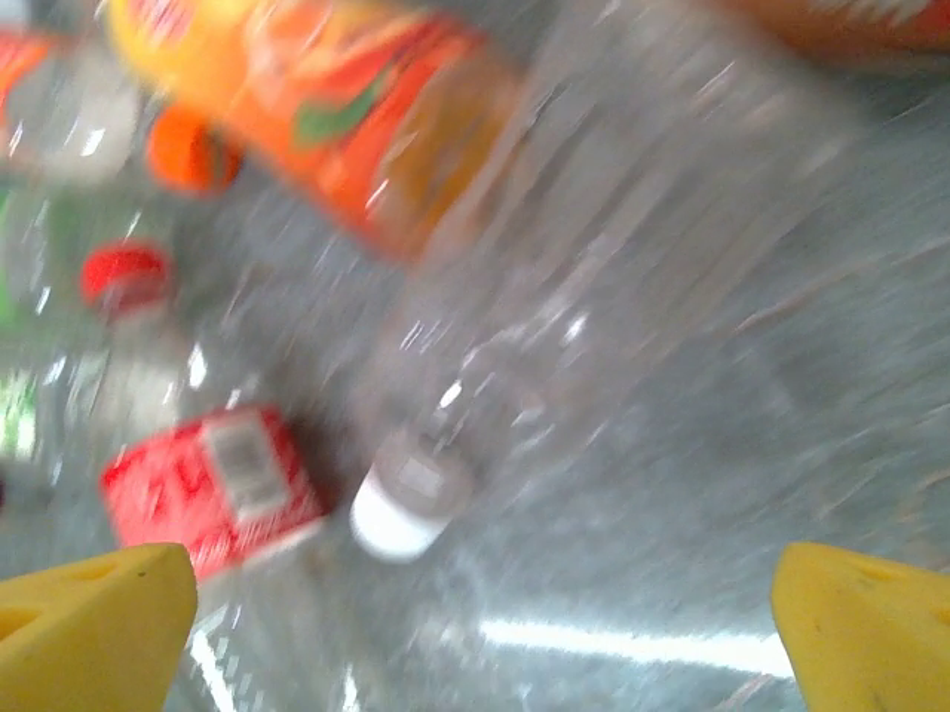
> Relative to the white cap at column 391, row 533, is the gripper on the right or the left in this photo?
(A) left
(B) right
B
> Toward the orange juice bottle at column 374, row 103, does the white cap at column 391, row 533 need to move up or down in the image?
(A) down
(B) up
B
> quick one: gripper goes right, does it move away from the orange juice bottle?
(A) Yes
(B) No
A
